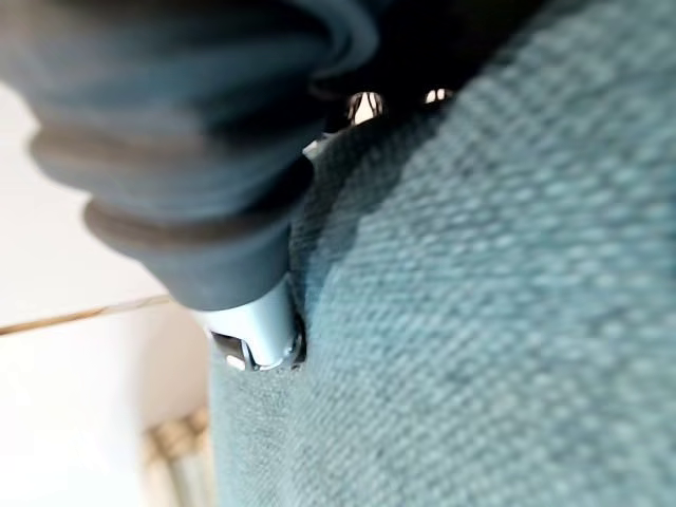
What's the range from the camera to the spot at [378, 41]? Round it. 6 centimetres
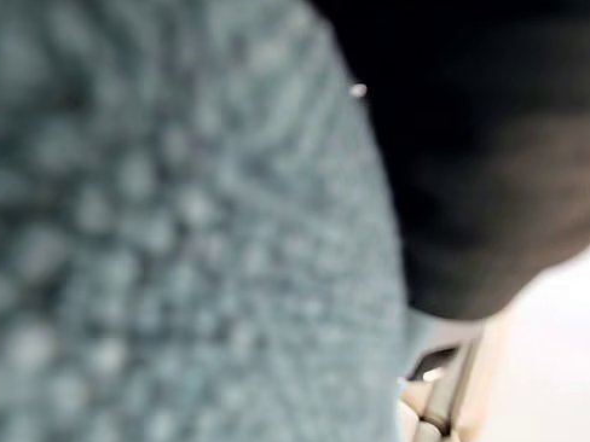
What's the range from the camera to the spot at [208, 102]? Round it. 5 centimetres
